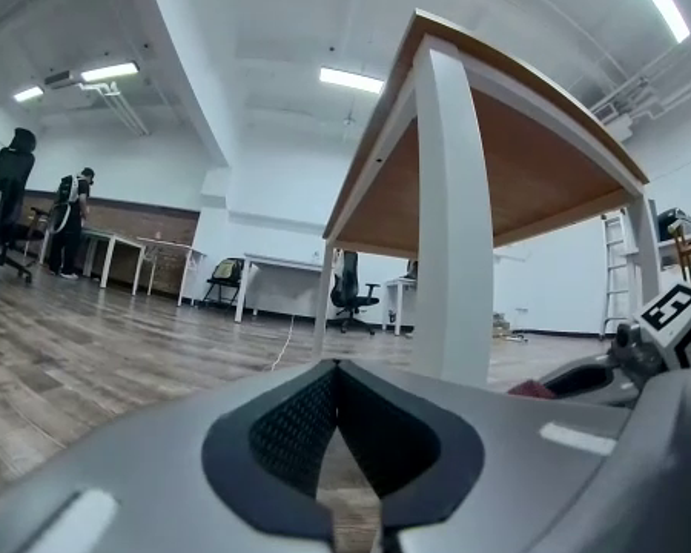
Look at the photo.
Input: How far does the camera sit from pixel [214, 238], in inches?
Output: ~116.5 in
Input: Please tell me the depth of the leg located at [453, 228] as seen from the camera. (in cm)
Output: ~17.0 cm
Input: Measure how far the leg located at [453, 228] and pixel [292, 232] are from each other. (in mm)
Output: ~3287 mm
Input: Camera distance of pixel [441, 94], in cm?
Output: ~18.6 cm
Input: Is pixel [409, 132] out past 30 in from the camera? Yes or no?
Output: no
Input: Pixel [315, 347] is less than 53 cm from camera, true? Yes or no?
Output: no
